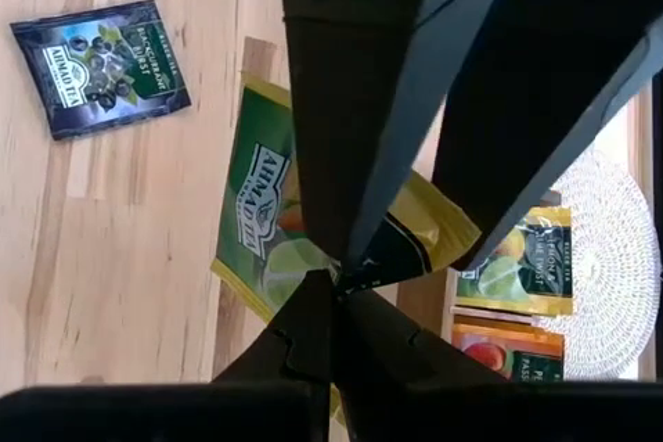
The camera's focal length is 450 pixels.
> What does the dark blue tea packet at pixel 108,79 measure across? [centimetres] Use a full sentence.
In reality, the dark blue tea packet at pixel 108,79 is 7.4 cm wide.
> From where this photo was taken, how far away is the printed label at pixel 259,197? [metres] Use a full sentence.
The printed label at pixel 259,197 is at a depth of 0.116 m.
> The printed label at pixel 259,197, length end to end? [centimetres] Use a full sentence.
The physical length of the printed label at pixel 259,197 comes to roughly 2.8 cm.
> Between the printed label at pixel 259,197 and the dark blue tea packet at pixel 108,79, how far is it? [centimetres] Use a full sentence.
The vector from the dark blue tea packet at pixel 108,79 to the printed label at pixel 259,197 has a length of 17.1 cm.
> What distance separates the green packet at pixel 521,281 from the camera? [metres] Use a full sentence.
The green packet at pixel 521,281 lies at roughly 0.271 m from the camera.
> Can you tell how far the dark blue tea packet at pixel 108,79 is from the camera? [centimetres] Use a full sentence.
The dark blue tea packet at pixel 108,79 is at a depth of 24.3 cm.
